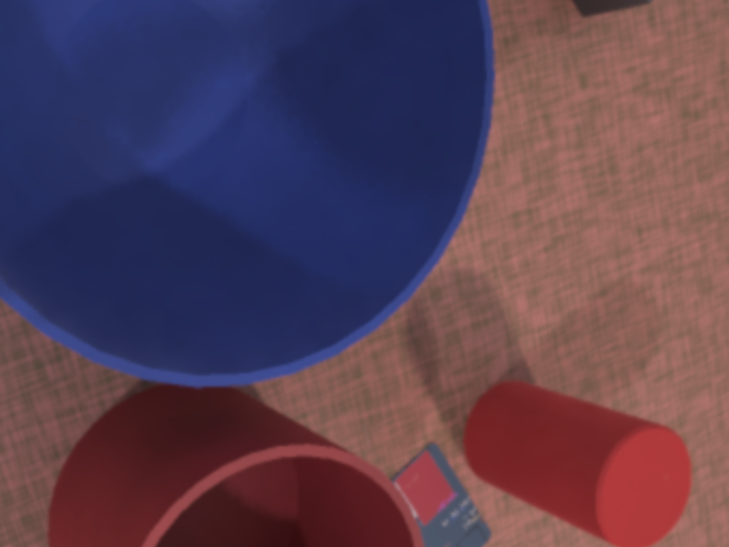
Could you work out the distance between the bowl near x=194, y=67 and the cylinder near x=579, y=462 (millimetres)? ~181 mm
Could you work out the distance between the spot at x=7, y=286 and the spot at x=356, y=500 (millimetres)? ~131 mm
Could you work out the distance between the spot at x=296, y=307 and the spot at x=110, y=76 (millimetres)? ~91 mm
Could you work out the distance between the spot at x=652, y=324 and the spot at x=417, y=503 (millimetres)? ~136 mm
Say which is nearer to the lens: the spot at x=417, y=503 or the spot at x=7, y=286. the spot at x=7, y=286
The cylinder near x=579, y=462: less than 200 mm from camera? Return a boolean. false
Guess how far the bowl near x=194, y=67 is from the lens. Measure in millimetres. ~277 mm
